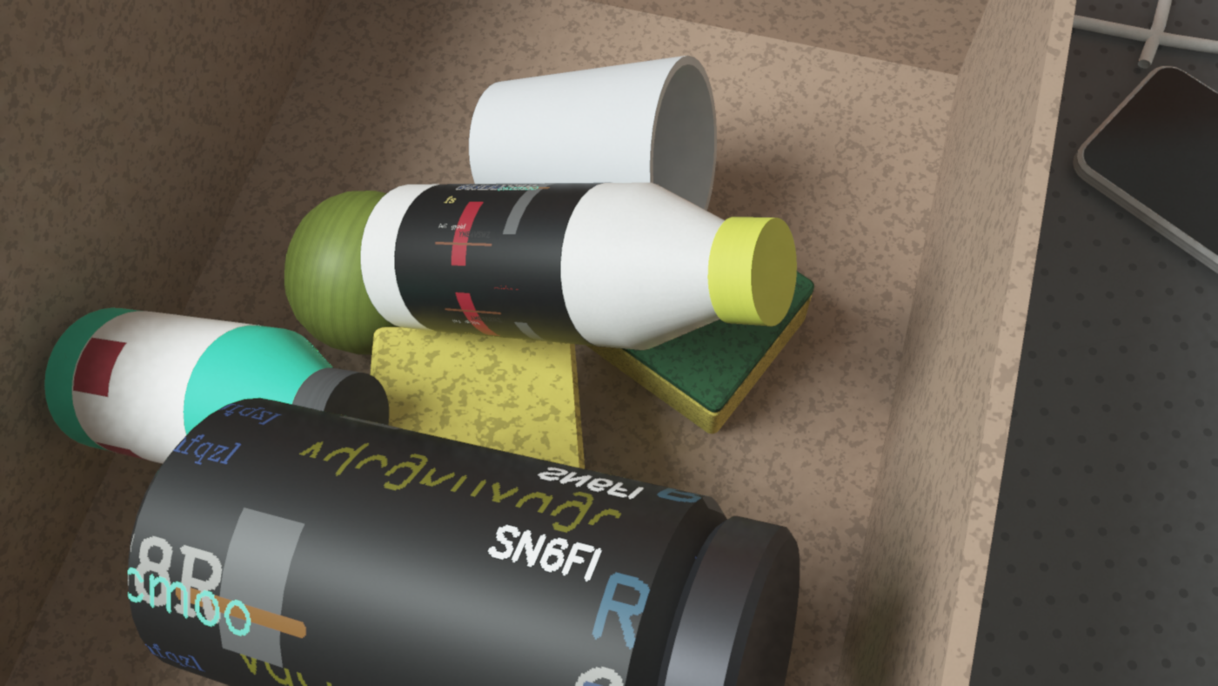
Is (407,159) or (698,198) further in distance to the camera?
(407,159)

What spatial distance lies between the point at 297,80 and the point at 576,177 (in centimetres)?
18.6

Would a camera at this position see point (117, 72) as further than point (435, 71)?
No

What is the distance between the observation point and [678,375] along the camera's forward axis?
0.392 m

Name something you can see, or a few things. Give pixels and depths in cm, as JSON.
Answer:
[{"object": "cup", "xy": [601, 128], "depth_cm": 36.5}]

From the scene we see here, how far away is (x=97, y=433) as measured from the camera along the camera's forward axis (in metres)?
0.357

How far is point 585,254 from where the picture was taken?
0.990 ft

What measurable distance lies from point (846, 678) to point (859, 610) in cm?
2.4

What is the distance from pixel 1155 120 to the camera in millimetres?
455

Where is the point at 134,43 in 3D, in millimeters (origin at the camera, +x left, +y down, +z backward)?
(166, -105, -375)

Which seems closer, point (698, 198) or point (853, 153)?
point (698, 198)

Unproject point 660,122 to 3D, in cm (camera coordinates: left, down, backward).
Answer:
(-2.0, -8.6, -41.6)

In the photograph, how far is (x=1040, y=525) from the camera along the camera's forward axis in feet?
1.311

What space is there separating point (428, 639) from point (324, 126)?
0.317 meters

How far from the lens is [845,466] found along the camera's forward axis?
0.409 m

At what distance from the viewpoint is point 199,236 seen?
44.5 centimetres

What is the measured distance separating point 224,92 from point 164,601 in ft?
0.843

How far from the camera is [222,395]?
1.060 feet
